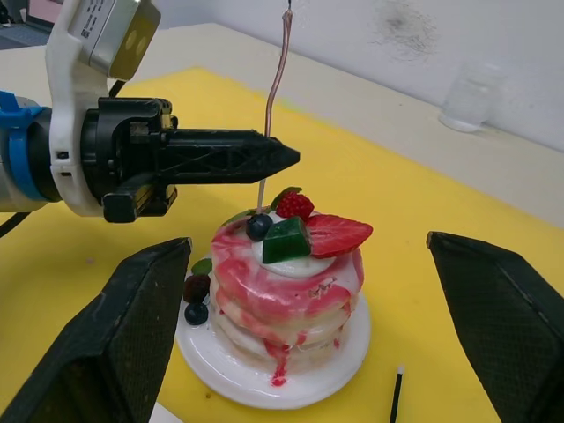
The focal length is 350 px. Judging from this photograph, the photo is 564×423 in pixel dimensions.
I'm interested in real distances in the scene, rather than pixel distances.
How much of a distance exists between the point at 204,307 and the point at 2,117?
0.442ft

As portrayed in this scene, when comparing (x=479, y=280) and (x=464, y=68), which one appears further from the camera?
(x=464, y=68)

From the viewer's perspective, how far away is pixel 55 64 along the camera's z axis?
0.468 feet

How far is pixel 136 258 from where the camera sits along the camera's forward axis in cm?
7.9

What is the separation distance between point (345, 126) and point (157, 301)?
18.21 inches

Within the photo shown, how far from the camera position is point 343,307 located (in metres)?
0.171

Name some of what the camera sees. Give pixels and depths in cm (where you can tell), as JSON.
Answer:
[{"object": "candle", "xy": [275, 84]}, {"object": "white plate", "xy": [265, 380], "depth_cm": 18.1}, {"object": "cake", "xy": [286, 278], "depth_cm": 16.2}]

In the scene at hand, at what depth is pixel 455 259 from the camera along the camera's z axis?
0.090 meters

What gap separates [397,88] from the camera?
667 mm

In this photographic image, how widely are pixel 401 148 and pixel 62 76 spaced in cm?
41.9

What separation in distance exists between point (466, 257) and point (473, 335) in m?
0.018

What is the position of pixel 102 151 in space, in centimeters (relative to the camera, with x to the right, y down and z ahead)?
(-8.2, -2.7, 15.5)

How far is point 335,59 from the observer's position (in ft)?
2.354

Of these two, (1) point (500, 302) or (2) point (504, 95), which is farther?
(2) point (504, 95)

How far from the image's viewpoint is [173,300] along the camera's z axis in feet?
0.289

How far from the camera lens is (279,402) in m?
0.178

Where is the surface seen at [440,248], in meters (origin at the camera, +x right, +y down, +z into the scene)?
(0.045, 0.011, 0.098)

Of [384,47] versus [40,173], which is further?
[384,47]
